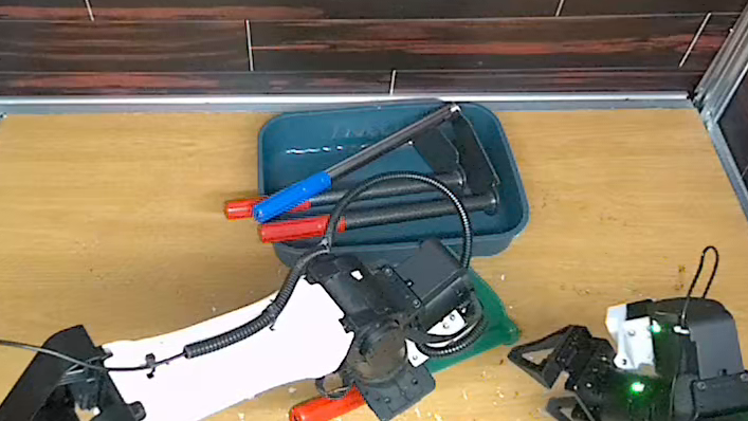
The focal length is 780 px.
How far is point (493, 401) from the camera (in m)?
0.928
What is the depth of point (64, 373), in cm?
47.4
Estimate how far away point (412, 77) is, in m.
1.243
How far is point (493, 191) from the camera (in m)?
1.067
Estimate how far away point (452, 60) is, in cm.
123.5
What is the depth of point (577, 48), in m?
1.192
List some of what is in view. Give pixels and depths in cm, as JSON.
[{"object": "chrome hoe blue grip", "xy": [297, 195], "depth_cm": 97.8}]
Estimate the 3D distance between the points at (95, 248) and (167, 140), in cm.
21.6
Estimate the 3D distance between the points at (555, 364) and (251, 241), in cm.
40.6
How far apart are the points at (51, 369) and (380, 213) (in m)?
0.587
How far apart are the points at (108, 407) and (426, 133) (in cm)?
70.2
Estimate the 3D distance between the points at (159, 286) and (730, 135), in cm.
93.4
